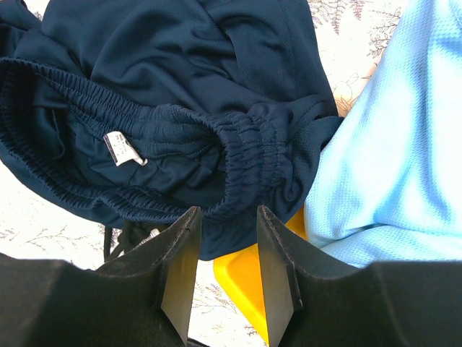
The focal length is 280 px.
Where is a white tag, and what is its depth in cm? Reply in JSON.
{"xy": [123, 152], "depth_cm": 25.6}
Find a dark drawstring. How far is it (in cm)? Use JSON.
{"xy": [135, 231], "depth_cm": 27.3}
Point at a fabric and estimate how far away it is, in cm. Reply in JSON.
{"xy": [384, 200], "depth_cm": 17.2}
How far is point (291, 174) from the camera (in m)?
0.18
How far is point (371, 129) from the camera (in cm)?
16.3
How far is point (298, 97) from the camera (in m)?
0.22
